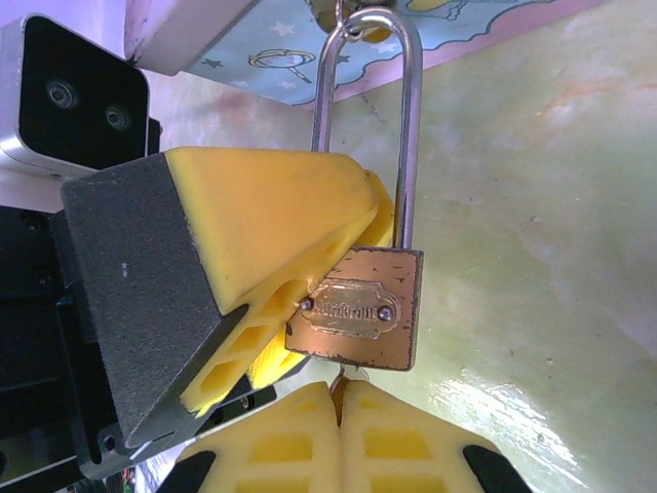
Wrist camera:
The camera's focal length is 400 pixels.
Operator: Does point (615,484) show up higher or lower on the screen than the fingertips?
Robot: Lower
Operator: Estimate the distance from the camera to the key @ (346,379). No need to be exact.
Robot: 4 inches
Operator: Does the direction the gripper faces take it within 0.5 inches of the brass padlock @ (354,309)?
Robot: No
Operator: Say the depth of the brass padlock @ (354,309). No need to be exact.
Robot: 3 inches
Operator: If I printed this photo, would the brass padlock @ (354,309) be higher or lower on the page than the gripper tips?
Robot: Higher
